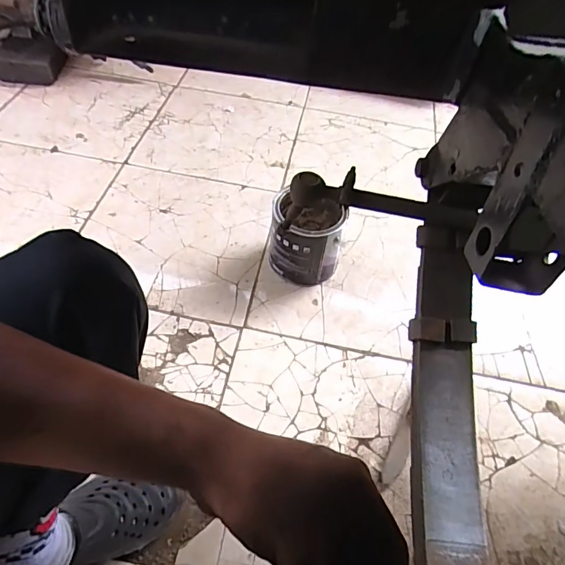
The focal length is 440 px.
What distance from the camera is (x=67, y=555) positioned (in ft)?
1.770

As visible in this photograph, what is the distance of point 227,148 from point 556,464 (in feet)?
3.249

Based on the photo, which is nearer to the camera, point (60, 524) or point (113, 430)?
point (113, 430)

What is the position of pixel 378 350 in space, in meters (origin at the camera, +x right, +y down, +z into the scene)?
(0.184, 0.130, 0.851)

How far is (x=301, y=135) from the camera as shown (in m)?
1.238

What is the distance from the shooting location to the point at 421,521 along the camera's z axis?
448mm

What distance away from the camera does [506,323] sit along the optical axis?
87.6 cm

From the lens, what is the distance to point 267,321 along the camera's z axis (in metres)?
0.878

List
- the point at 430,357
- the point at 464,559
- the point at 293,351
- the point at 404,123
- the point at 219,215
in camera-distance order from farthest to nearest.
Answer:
the point at 404,123 → the point at 219,215 → the point at 293,351 → the point at 430,357 → the point at 464,559

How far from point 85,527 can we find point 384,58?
0.664m

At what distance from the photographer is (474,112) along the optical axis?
417mm

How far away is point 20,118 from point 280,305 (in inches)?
35.73

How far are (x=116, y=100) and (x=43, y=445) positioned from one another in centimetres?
124.0

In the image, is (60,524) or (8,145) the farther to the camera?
(8,145)

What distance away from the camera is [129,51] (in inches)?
18.71

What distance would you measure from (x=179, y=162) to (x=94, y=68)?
51.7 centimetres

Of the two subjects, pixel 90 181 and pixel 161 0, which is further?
pixel 90 181

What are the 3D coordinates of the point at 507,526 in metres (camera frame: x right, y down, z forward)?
(0.342, 0.371, 0.675)

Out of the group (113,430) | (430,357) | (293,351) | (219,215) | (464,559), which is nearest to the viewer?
(113,430)

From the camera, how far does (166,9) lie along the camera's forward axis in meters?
0.478

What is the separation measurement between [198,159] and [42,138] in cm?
39.6

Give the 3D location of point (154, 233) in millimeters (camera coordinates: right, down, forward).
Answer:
(-282, -107, 982)

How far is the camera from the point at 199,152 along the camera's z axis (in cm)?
116.9
